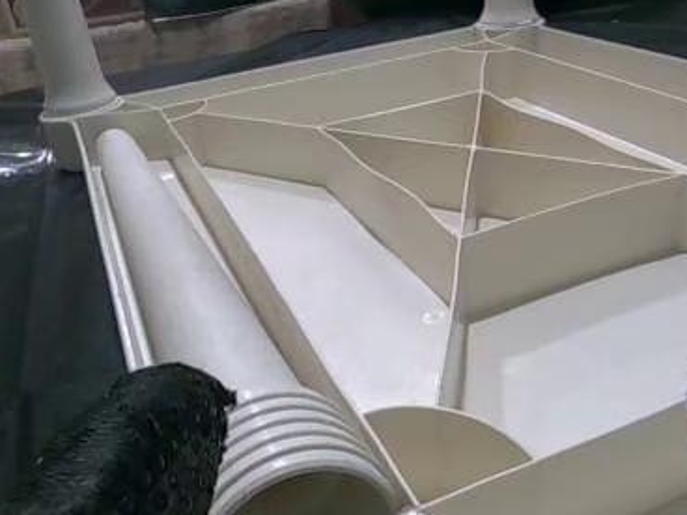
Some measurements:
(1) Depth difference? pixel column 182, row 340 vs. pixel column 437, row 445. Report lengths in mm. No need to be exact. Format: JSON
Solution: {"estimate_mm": 41}
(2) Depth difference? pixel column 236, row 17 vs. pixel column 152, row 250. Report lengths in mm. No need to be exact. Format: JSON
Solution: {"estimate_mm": 801}
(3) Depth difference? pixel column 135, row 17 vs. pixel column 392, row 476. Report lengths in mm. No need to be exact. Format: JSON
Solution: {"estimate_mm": 937}
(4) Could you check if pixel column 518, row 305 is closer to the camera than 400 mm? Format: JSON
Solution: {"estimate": true}
